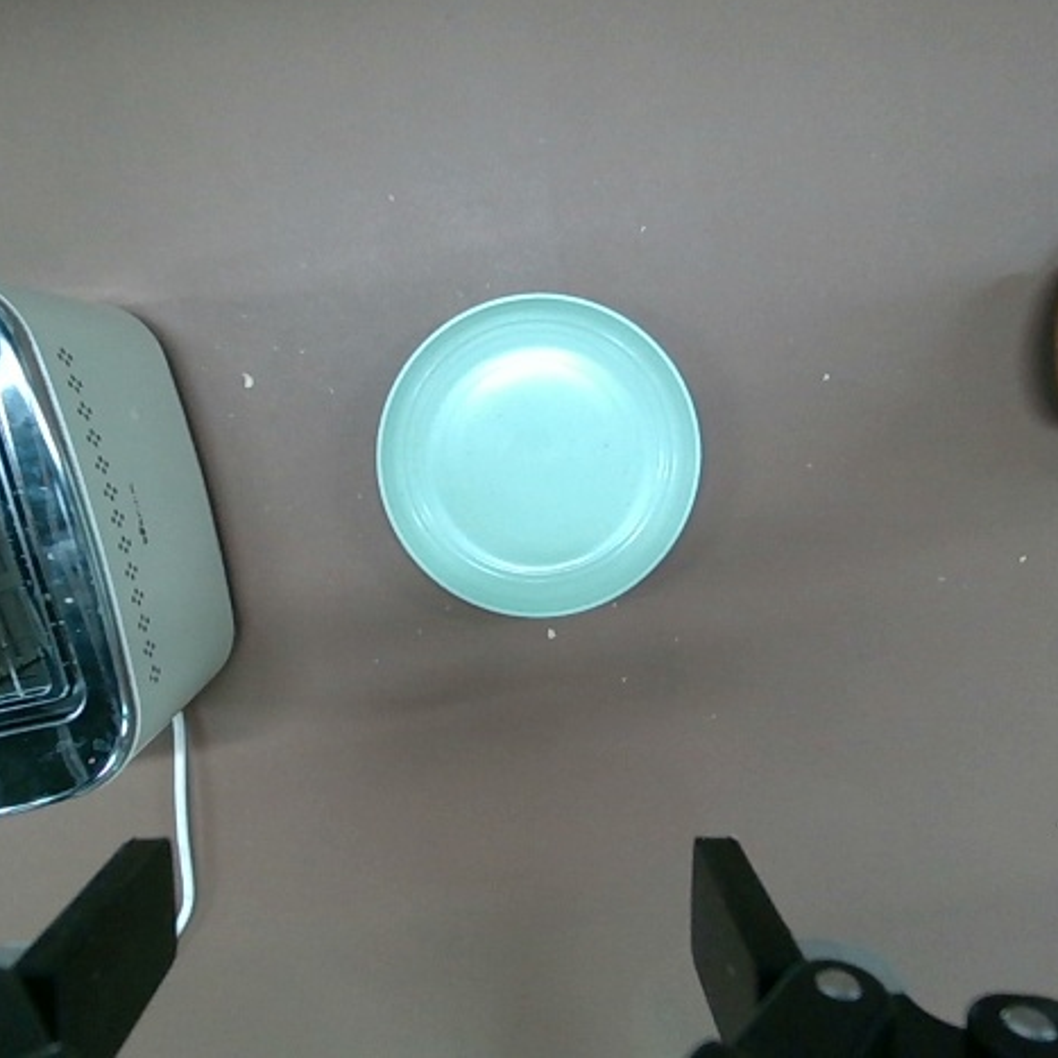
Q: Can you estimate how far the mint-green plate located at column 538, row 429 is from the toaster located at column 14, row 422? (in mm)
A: It comes to 293 millimetres.
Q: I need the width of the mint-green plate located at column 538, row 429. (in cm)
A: 19.7 centimetres wide.
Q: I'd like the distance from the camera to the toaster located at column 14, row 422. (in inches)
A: Approximately 14.9 inches.
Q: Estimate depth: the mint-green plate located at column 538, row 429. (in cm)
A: Roughly 55.1 centimetres from the viewpoint.
